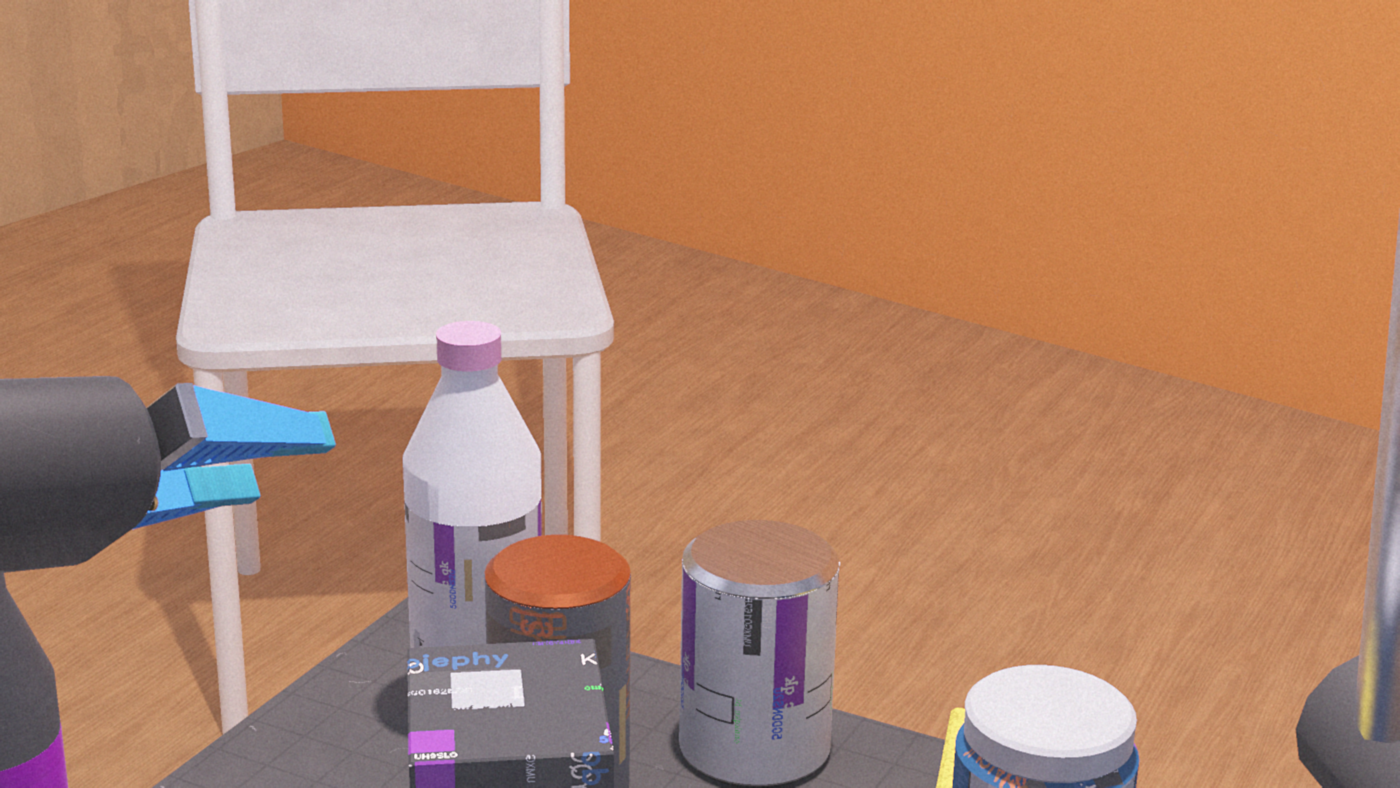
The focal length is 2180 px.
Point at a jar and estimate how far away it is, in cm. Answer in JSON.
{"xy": [1045, 732], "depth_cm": 84.7}
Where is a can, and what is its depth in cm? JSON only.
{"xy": [757, 652], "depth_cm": 100.6}
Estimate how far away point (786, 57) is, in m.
3.55
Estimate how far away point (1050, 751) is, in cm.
83.6
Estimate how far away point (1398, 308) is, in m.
0.79
